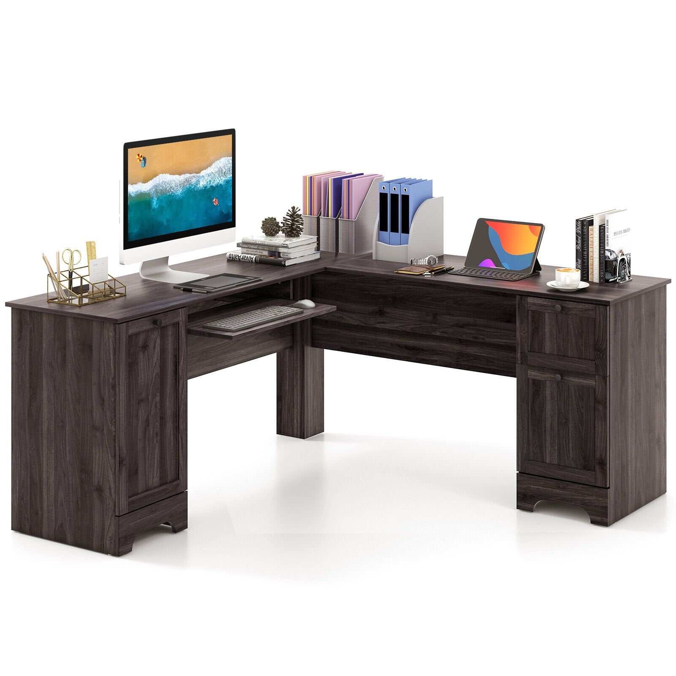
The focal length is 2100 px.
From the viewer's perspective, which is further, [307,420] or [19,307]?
[307,420]

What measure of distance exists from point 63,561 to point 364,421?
3121 mm

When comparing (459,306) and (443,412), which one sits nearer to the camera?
(459,306)

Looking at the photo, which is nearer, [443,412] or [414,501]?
[414,501]

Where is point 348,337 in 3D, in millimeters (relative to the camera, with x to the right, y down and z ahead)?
(50, -1, 9802)

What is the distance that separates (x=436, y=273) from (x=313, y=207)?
1.10 m

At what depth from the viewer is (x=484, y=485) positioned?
9.17 meters

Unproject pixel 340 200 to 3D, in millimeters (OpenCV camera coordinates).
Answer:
(11, -647, 9927)

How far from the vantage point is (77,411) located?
7.86m

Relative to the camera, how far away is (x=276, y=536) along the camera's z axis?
27.1 feet

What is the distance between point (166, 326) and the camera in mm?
7993

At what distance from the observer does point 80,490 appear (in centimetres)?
793

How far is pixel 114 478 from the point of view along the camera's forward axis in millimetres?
7791

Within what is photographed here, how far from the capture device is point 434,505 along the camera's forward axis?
880 centimetres

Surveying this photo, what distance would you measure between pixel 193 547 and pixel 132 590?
64 centimetres

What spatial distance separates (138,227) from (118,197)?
0.22 metres

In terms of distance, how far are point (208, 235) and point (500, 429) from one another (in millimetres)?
2106

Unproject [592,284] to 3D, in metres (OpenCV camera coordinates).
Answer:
(1.03, -0.22, 8.55)

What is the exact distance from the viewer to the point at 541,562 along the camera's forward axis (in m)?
7.83

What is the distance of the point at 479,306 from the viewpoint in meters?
9.00

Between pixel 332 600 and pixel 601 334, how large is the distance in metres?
1.62
